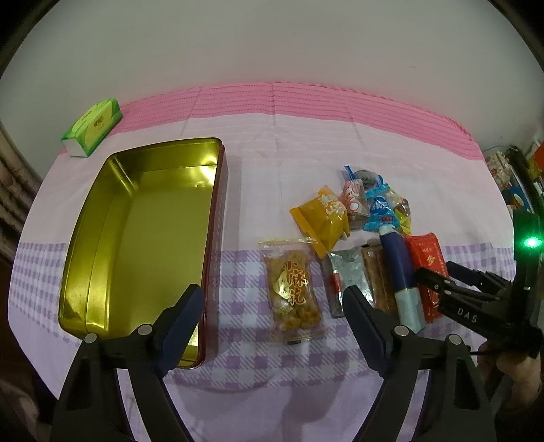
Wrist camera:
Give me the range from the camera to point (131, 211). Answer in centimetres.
22.9 cm
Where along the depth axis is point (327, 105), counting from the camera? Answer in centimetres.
35.1 cm
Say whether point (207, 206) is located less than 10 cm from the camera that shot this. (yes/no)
No
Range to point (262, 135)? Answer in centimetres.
29.7 cm
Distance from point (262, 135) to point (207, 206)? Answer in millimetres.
146 mm
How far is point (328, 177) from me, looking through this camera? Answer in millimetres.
263 mm
